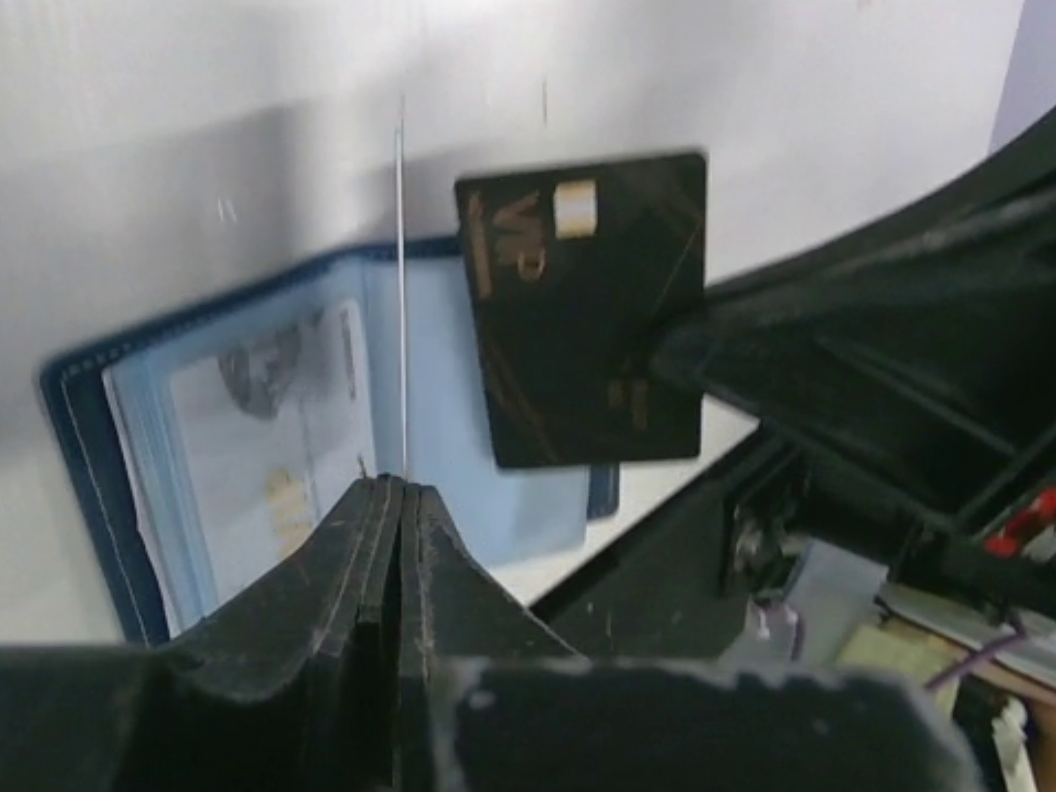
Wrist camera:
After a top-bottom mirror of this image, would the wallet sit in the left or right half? Left.
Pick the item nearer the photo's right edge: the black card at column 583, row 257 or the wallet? The black card.
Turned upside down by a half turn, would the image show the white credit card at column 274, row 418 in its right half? Yes.
